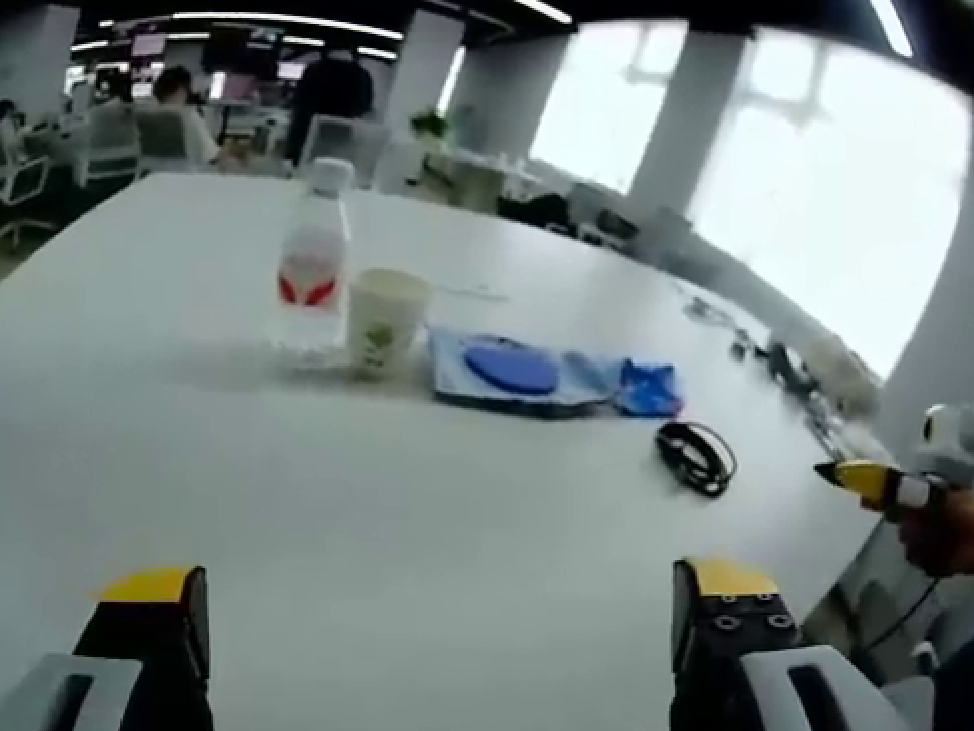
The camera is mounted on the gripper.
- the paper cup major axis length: 95 millimeters.
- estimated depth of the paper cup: 332 millimeters.
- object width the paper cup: 59 millimeters.
